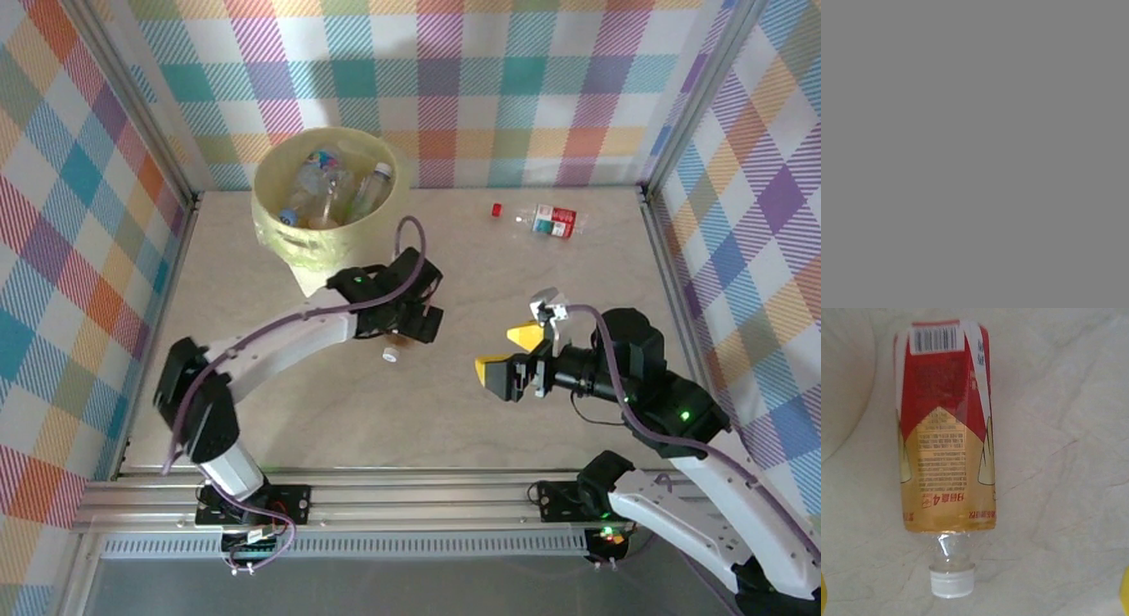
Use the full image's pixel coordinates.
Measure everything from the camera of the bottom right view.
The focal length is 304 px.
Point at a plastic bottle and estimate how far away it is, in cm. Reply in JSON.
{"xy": [947, 429], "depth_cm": 18.7}
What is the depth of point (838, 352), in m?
0.19
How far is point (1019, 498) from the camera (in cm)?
24.5
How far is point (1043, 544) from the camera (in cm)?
24.1
